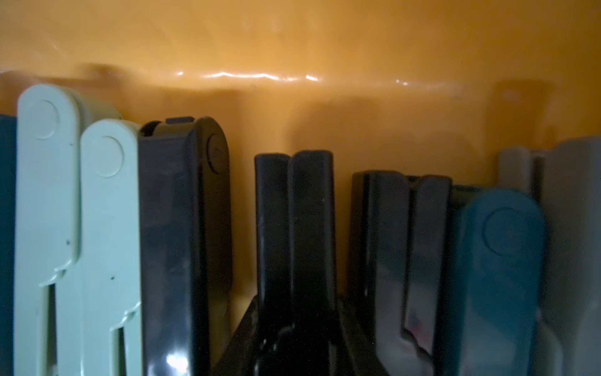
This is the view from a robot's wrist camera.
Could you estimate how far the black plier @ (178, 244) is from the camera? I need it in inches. 3.2
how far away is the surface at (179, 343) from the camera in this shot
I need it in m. 0.080
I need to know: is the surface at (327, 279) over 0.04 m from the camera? Yes.
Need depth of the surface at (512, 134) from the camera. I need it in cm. 10.0
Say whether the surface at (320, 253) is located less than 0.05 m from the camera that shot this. No.
